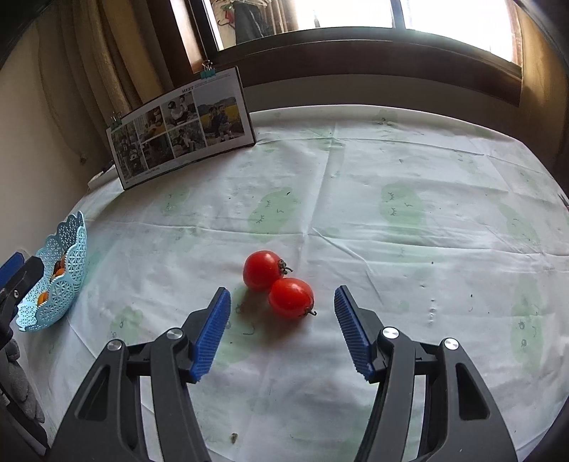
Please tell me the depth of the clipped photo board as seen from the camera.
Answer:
About 31.5 centimetres from the camera.
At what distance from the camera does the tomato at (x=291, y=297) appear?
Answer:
Roughly 12.7 centimetres from the viewpoint.
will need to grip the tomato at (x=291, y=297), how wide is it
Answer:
I'd put it at 2.8 centimetres.
